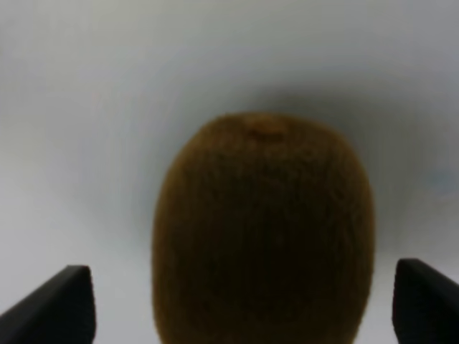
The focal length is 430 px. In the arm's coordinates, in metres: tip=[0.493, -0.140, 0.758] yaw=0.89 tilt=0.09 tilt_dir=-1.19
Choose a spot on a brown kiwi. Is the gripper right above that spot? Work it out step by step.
Brown kiwi: pixel (263, 233)
Where the gripper would land: (246, 285)
Gap right in the image ≈ 0.004 m
Gap up in the image ≈ 0.024 m
Image right, in the arm's axes = (cos(yaw), sin(yaw)) = (cos(0.89), sin(0.89)) = (0.629, 0.777)
Image up, in the arm's axes = (-sin(yaw), cos(yaw)) = (-0.777, 0.629)
Move = gap right × image right + gap up × image up = 0.004 × (0.629, 0.777) + 0.024 × (-0.777, 0.629) = (-0.016, 0.018) m
Target = tip + move = (0.493, -0.140) + (-0.016, 0.018) = (0.477, -0.122) m
Length of the move = √((-0.016)² + 0.018²) = 0.024 m
Lined up (within 0.02 m)? 0.024 ≥ 0.02, so no
